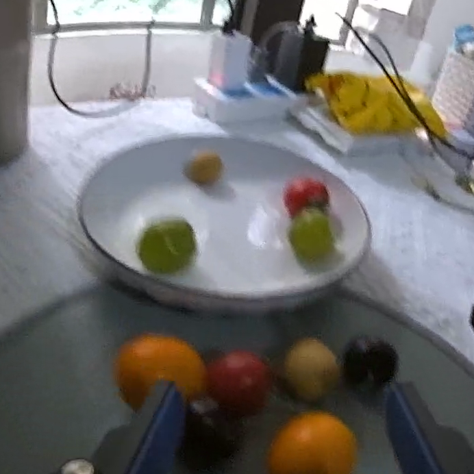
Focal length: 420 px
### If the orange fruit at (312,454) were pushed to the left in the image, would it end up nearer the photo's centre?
Yes.

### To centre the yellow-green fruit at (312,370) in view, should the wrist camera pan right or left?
Right.

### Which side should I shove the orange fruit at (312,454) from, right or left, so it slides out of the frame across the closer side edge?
Left.

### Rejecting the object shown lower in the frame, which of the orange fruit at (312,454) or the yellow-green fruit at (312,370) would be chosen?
The yellow-green fruit.

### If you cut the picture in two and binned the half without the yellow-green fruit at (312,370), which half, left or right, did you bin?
Left.

